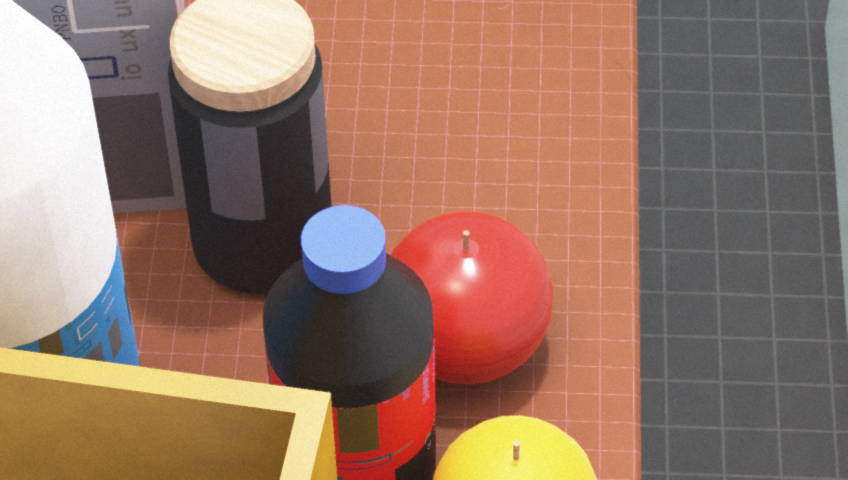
Of pixel (158,377) and the bottle at (358,345), the more distant from the viewpoint is the bottle at (358,345).
The camera depth at pixel (714,273) is 1843 millimetres.
The jar at (249,135) appears at a camera distance of 961 millimetres.
The distance from the camera to pixel (431,390) is 936 millimetres.
The range from the camera to pixel (354,73) is 1127 millimetres.
In the real scene, the bottle at (358,345) and pixel (431,390) are separated by 59 millimetres, point to point.
